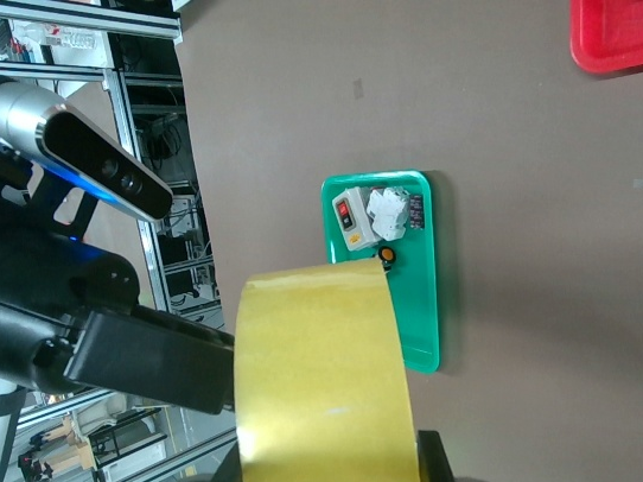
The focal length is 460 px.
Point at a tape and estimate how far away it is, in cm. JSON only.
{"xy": [323, 414], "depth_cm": 12.3}
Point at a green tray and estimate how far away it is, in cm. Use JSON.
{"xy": [413, 272], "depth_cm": 77.2}
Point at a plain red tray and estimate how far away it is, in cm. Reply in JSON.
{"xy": [616, 35], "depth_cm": 48.1}
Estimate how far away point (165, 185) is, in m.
0.22
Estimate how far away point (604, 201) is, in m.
0.53
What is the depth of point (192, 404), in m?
0.18
